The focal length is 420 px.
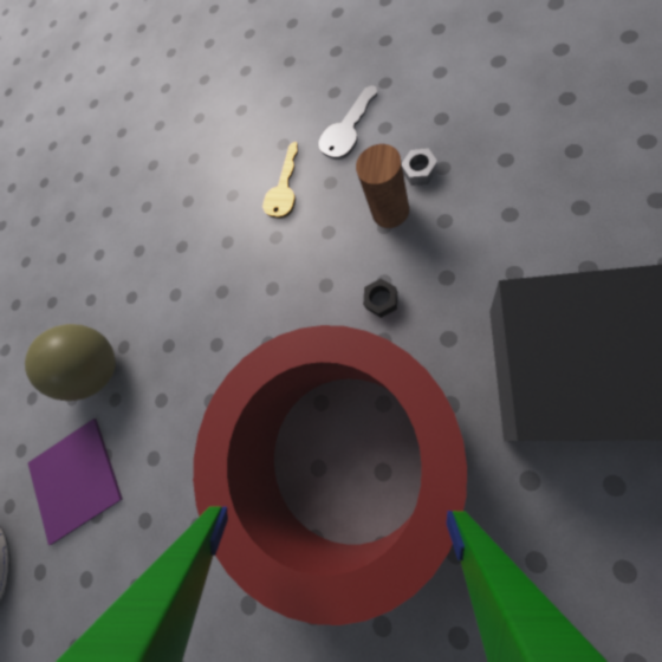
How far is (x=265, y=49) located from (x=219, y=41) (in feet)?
0.131

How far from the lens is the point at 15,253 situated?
11.79 inches

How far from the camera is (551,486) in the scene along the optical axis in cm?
17.7

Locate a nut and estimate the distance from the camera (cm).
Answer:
[376, 289], 21.4 cm

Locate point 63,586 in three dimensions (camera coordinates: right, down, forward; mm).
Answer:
(-144, 137, 225)

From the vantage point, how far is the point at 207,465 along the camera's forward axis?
169mm

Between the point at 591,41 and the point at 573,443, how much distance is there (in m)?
0.208

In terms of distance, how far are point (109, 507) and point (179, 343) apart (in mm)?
96

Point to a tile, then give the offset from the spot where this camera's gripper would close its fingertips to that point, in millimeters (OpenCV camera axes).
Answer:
(73, 481), offset (-147, 26, 103)

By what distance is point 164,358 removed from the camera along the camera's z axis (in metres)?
0.244

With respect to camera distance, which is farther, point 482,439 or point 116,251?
point 116,251

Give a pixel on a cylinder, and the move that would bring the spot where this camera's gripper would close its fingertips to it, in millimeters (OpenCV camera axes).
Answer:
(383, 185), offset (22, -124, 54)

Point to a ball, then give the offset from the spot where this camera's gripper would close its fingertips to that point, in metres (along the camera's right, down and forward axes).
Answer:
[70,362], offset (-0.135, -0.043, 0.082)

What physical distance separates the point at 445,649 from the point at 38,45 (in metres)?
0.508

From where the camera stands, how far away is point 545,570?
0.170 meters

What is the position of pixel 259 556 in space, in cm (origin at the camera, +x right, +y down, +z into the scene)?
(-2.6, 8.3, 15.5)

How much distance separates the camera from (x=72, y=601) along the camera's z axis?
22.2 cm

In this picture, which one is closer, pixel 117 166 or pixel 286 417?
pixel 286 417

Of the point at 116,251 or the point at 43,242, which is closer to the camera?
the point at 116,251

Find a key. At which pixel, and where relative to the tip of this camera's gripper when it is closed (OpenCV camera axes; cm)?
(283, 192), offset (-3.0, -14.0, 11.2)

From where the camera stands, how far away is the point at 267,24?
289mm

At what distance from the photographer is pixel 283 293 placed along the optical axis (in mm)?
234
